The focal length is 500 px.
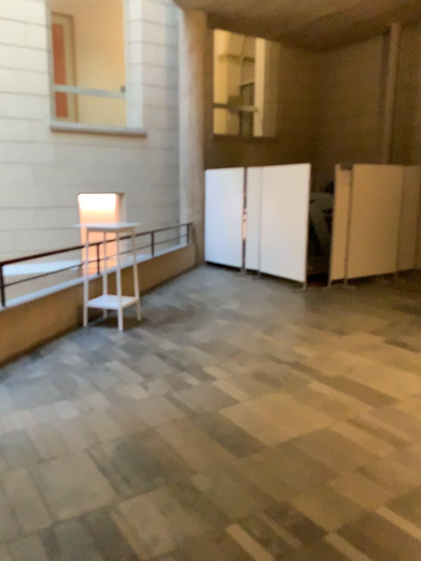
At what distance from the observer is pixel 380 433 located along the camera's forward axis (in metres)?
3.28

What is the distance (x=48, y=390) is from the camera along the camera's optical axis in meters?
3.86

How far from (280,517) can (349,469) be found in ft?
2.02

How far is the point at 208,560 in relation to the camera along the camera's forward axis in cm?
217

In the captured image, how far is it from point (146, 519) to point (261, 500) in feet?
1.95

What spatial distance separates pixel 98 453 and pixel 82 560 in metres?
0.88

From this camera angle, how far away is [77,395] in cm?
379

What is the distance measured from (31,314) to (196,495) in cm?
282

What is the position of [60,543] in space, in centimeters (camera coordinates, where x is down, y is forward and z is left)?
(119, 225, 68)

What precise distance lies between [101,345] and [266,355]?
63.7 inches

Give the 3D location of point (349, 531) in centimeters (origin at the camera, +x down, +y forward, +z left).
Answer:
(119, 236, -66)

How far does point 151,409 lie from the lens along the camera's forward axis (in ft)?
11.7

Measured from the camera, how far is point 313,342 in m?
4.99

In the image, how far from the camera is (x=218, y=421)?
3.41 m

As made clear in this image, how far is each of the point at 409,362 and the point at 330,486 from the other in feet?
7.17

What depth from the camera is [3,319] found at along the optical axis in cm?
448

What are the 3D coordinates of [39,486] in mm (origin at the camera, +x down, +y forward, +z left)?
(1108, 2666, 921)

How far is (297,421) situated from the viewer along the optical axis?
3428 mm
